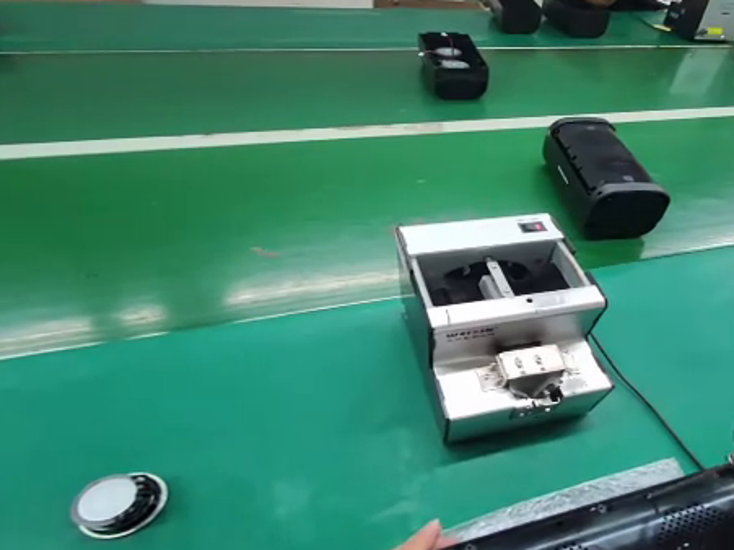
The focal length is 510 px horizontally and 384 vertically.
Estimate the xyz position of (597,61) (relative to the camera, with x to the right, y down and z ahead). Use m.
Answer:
(0.631, -0.795, 1.319)

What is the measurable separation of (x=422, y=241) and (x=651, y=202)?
31.7 cm

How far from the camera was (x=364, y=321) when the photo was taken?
1.700 ft

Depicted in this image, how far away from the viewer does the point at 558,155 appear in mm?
637

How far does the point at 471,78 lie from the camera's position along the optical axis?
2.865ft

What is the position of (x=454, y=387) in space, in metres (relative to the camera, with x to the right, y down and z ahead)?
(0.063, 0.106, 0.361)

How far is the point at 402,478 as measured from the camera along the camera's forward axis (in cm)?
39.0

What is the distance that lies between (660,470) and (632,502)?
106 millimetres

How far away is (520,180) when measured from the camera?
0.681 metres

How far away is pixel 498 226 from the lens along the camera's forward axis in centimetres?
39.0

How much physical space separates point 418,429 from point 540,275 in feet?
0.635

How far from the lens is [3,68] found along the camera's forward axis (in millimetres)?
1166

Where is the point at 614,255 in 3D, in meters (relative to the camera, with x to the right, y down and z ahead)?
(0.302, -0.033, 0.580)

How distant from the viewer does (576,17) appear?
3.780 feet

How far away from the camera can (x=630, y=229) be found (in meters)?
0.553
